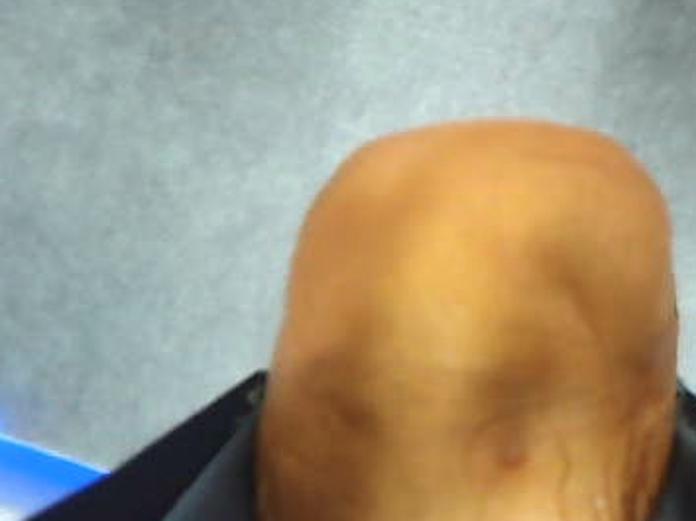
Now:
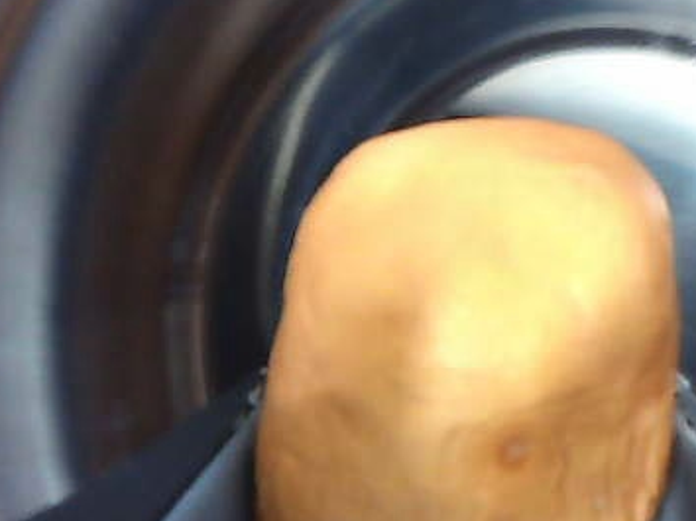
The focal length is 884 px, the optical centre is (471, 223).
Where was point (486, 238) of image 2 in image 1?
moved
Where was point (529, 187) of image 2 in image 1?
moved
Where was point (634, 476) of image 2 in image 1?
moved
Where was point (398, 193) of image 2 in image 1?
moved
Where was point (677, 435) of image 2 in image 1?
on the gripper
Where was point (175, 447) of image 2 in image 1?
on the gripper
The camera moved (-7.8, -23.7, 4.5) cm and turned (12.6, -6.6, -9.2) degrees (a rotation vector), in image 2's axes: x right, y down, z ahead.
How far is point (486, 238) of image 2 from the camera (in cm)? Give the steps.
Match in image 1: it moved, so can't triangulate
Depth by eye: about 9.8 cm
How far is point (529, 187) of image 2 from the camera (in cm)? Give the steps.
Match in image 1: it moved, so can't triangulate
Depth by eye: about 10.3 cm
